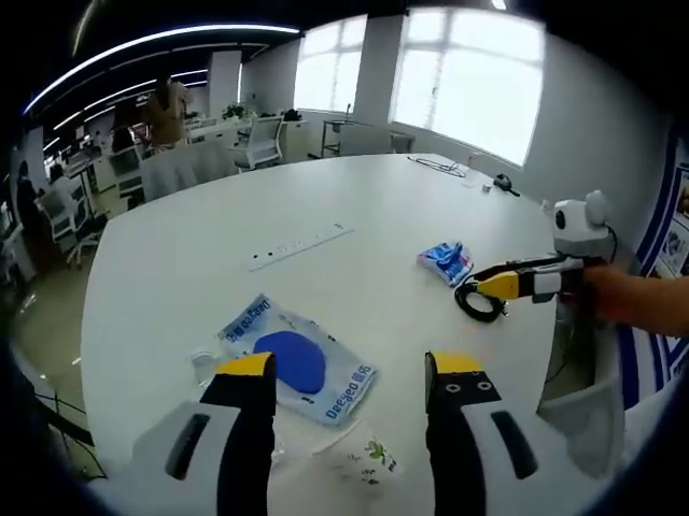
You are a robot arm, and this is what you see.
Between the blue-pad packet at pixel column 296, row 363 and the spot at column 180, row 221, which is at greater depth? the spot at column 180, row 221
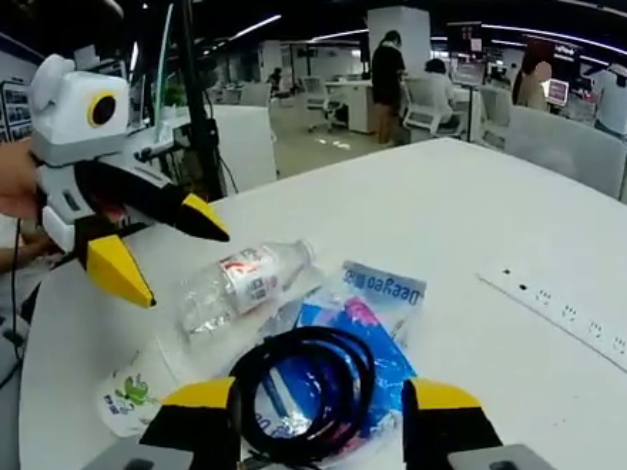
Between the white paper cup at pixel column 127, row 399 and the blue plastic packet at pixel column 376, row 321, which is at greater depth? the blue plastic packet
